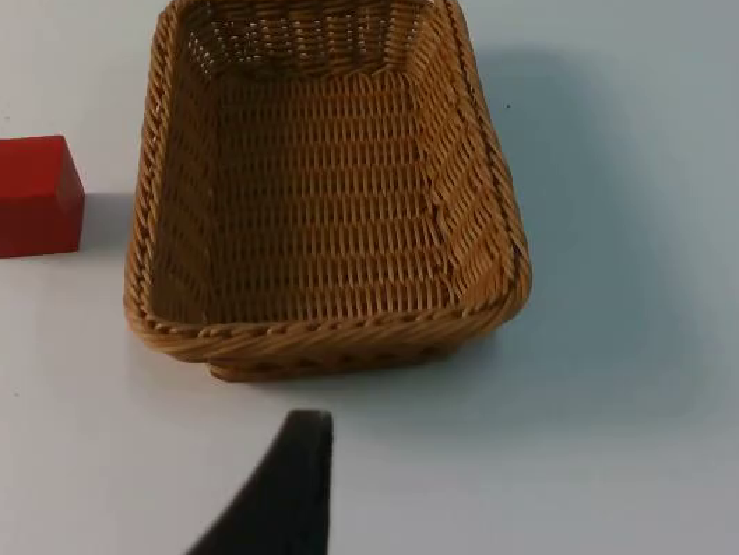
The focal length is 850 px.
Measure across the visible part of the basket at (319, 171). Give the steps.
True span ≈ 20.0 cm
Opposite edges: (136, 188), (510, 172)
Span in the image = √((510 − 136)² + (188 − 172)²) = 374 px
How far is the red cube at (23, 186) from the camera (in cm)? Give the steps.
True span ≈ 6.9 cm
Opposite edges: (20, 139), (29, 256)
Span in the image = √((29 − 20)² + (256 − 139)²) = 117 px
Depth = focal length × true span ÷ span in the image = 850 × 6.9 ÷ 117 = 50.1 cm
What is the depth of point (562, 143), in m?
0.579
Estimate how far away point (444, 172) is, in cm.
52.2
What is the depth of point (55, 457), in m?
0.428
